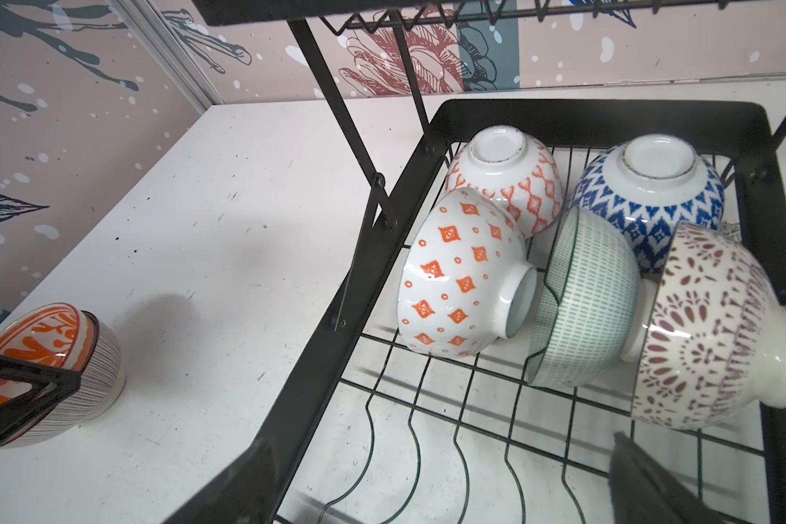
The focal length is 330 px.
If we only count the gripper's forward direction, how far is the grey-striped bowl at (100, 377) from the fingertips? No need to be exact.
0.16 meters

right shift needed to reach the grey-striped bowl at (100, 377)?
no

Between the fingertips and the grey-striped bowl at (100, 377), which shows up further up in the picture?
the grey-striped bowl at (100, 377)

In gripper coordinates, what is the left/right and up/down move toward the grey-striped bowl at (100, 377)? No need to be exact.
0.31 meters to the left, 0.13 meters down

